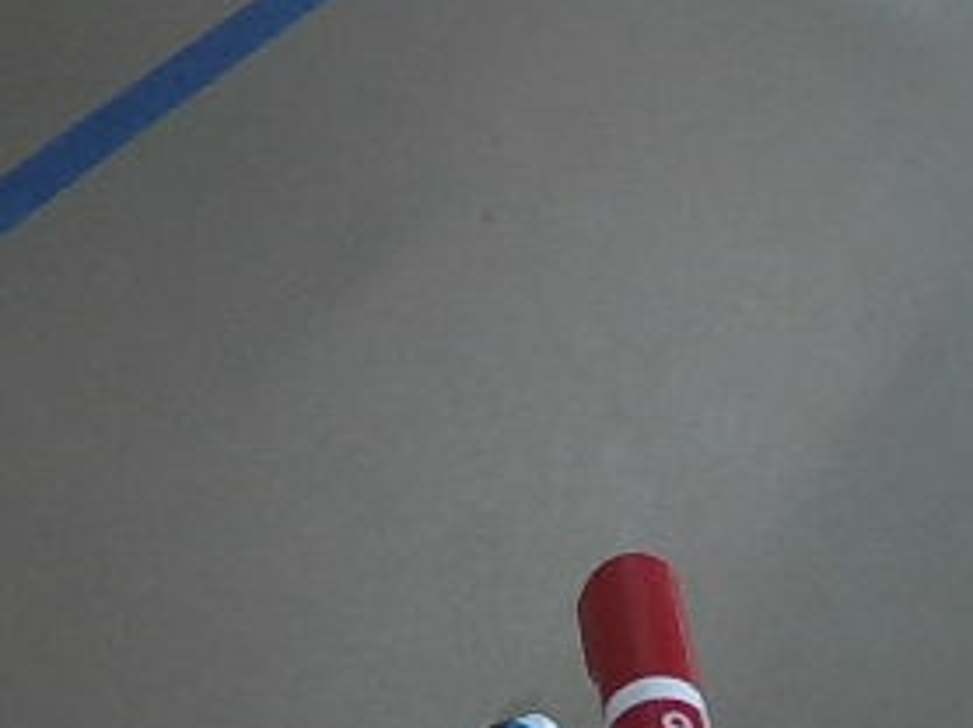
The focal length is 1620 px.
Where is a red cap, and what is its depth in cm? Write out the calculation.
Position in the image: (628, 603)
Edge pixels: (583, 632), (683, 613)
Apparent span = sqrt((683 - 583)**2 + (632 - 613)**2) = 102 px
Real span ~ 1.4 cm
Distance from the camera = focal length * real span / apparent span = 1620 * 1.4 / 102 = 22.2 cm
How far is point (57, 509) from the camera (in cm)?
36.4
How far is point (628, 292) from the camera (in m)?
0.46
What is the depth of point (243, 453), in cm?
39.2
